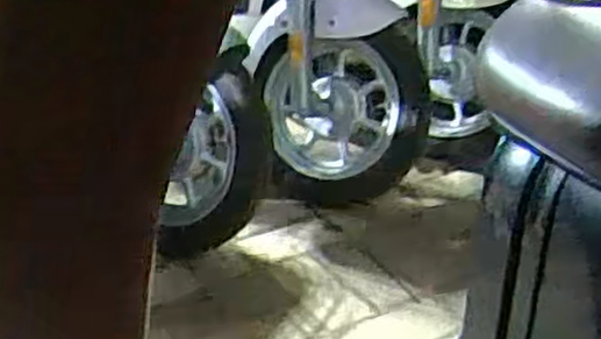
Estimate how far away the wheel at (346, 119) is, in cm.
166.7
